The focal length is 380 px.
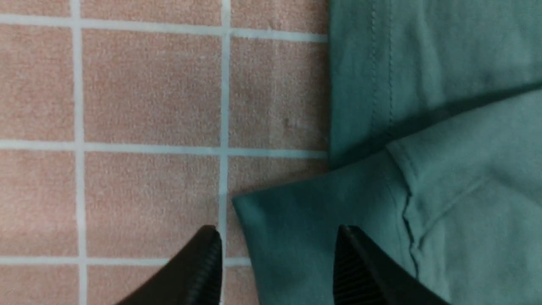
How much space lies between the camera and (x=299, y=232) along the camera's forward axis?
136mm

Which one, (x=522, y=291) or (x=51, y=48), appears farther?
(x=522, y=291)

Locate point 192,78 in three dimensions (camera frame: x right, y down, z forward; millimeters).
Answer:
(-27, -27, 130)

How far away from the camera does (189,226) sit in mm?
137

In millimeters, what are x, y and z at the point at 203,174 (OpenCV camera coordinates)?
(-24, 6, 135)

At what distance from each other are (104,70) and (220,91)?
0.039 m

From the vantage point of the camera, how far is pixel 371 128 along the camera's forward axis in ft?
0.445

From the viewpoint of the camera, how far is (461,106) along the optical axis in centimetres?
13.9

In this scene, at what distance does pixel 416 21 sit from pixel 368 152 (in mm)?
48

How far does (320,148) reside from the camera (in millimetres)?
138

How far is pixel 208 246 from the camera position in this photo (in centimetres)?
9.8

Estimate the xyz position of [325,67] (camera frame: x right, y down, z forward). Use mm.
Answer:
(19, -32, 135)

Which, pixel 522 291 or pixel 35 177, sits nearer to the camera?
pixel 35 177

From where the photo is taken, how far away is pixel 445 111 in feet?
0.453

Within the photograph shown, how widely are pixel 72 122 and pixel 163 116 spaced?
3.0 cm

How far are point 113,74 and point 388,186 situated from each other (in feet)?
0.329

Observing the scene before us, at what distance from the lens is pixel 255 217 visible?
0.448ft

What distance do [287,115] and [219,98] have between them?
2.5cm

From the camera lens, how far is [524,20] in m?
0.138

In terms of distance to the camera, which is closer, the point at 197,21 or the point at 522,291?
the point at 197,21

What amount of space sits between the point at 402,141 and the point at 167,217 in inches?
3.40
